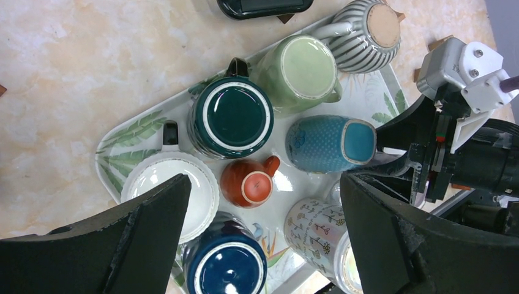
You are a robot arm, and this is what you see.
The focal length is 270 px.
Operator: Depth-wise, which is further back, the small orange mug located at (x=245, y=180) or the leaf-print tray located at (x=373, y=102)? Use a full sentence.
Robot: Between the leaf-print tray located at (x=373, y=102) and the small orange mug located at (x=245, y=180), the one that lies farther from the camera is the leaf-print tray.
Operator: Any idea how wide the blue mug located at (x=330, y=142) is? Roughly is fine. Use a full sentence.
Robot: The width of the blue mug located at (x=330, y=142) is 0.07 m.
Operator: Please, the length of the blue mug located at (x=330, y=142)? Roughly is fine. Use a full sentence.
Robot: Based on the photo, the length of the blue mug located at (x=330, y=142) is estimated at 0.11 m.
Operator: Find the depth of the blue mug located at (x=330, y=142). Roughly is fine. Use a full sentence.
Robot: The blue mug located at (x=330, y=142) has a depth from the camera of 0.29 m.
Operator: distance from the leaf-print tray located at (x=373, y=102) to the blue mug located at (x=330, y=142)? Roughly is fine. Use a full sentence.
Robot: The leaf-print tray located at (x=373, y=102) and the blue mug located at (x=330, y=142) are 0.20 m apart.
